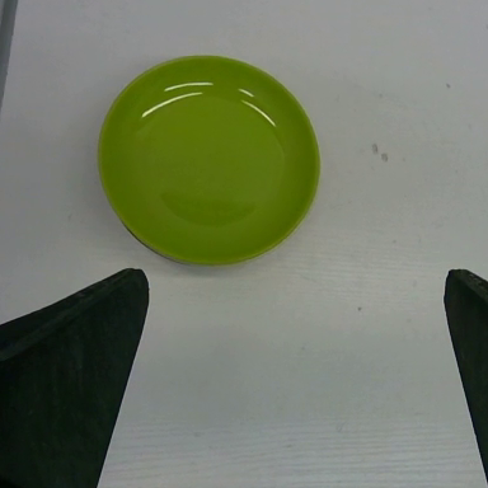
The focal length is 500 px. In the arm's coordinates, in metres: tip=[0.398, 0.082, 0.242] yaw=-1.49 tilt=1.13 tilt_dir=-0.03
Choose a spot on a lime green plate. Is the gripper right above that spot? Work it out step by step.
Lime green plate: pixel (210, 149)
Where the gripper would land: (235, 316)
Error right in the picture ≈ -0.025 m
Error up in the picture ≈ 0.124 m
Picture right, in the arm's axes = (cos(yaw), sin(yaw)) = (cos(-1.49), sin(-1.49)) = (0.081, -0.997)
Picture up, in the arm's axes = (-sin(yaw), cos(yaw)) = (0.997, 0.081)
Move = error right × picture right + error up × picture up = -0.025 × (0.081, -0.997) + 0.124 × (0.997, 0.081) = (0.122, 0.035) m
New position = tip + move = (0.398, 0.082) + (0.122, 0.035) = (0.520, 0.117) m
Length of the move = √(0.122² + 0.035²) = 0.127 m
Lined up (within 0.02 m)? 0.127 ≥ 0.02, so no
